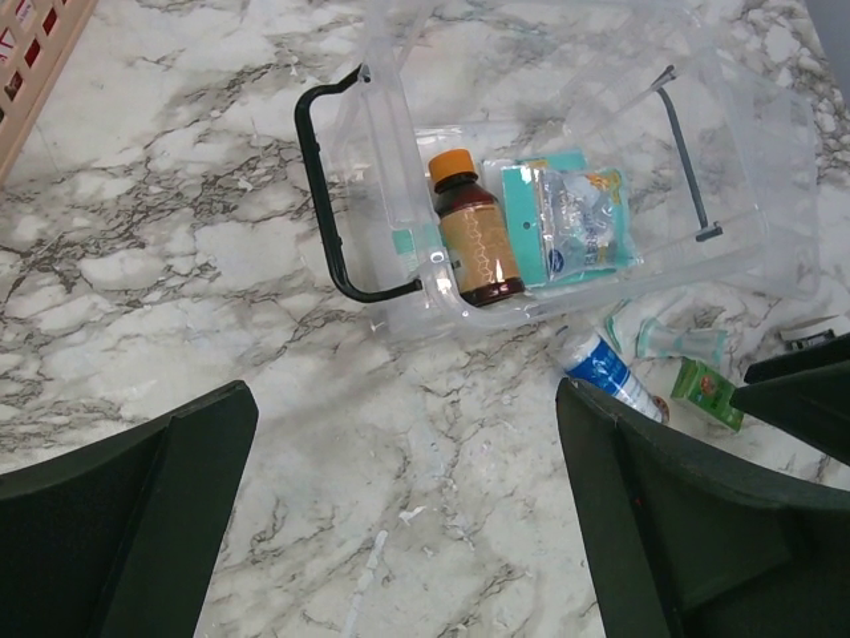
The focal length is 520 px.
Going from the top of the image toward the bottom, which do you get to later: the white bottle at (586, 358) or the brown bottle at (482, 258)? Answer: The white bottle
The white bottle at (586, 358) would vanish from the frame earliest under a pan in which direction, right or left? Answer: Left
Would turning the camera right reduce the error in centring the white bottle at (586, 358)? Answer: Yes
